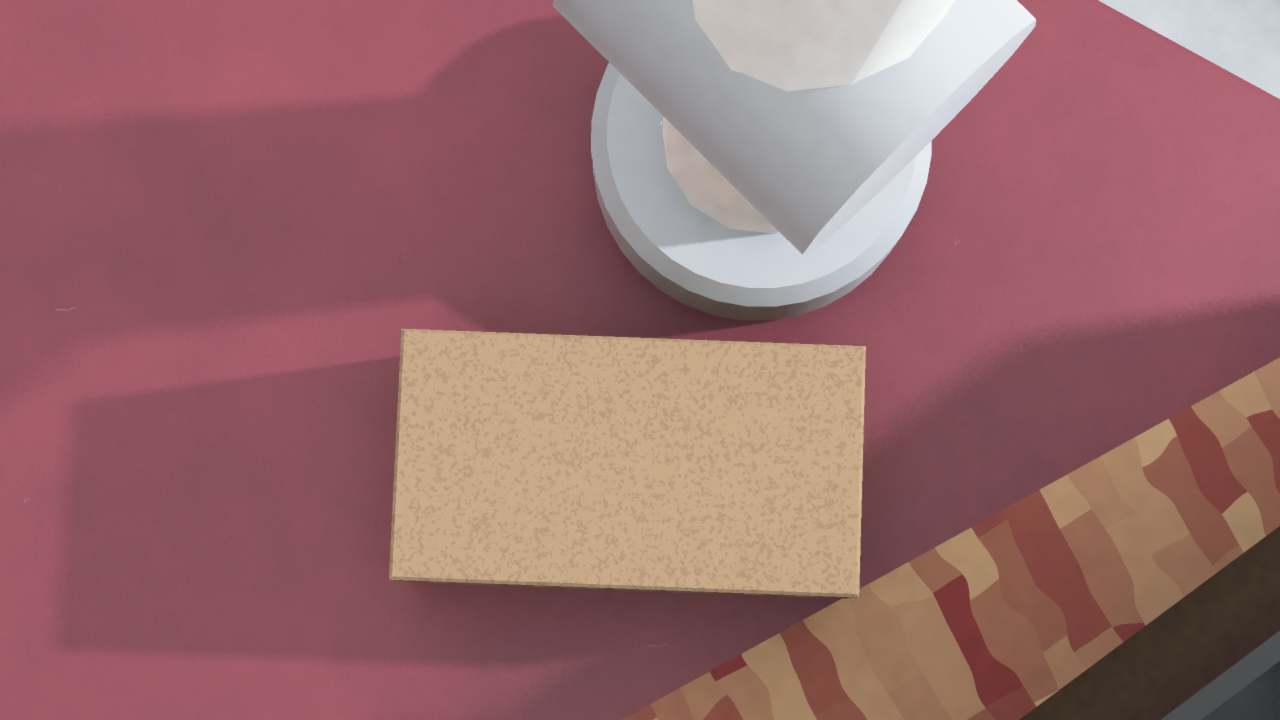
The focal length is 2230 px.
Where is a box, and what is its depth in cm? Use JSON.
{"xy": [628, 464], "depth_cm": 52.2}
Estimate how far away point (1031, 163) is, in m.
0.582
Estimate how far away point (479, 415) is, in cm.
52.4
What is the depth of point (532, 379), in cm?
52.4
